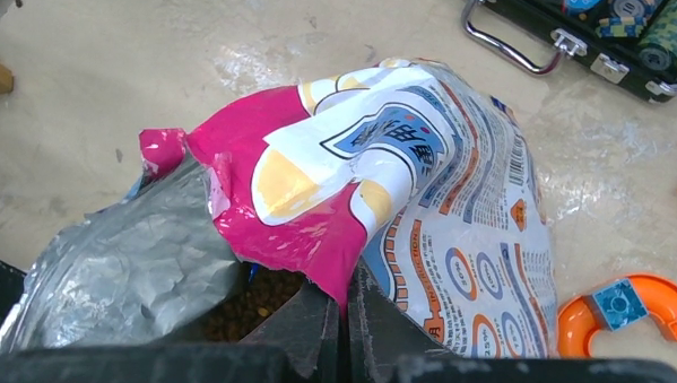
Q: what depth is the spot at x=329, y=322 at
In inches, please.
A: 3.7in or so.
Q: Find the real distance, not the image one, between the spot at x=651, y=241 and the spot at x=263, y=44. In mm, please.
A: Roughly 410mm.
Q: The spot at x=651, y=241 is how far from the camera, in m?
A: The depth is 0.418m.
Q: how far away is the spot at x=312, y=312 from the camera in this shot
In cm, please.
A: 9.7cm or so.
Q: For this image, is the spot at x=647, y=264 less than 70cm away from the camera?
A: Yes.
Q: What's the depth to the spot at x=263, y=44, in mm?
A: Estimated at 508mm.
